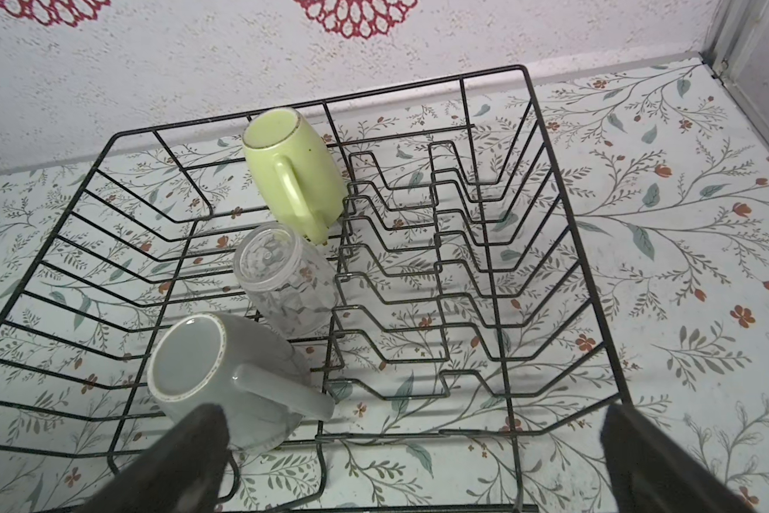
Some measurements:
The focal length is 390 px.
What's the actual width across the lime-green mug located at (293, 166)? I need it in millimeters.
Just about 76 millimetres.
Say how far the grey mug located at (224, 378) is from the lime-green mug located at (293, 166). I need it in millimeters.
Just about 179 millimetres.
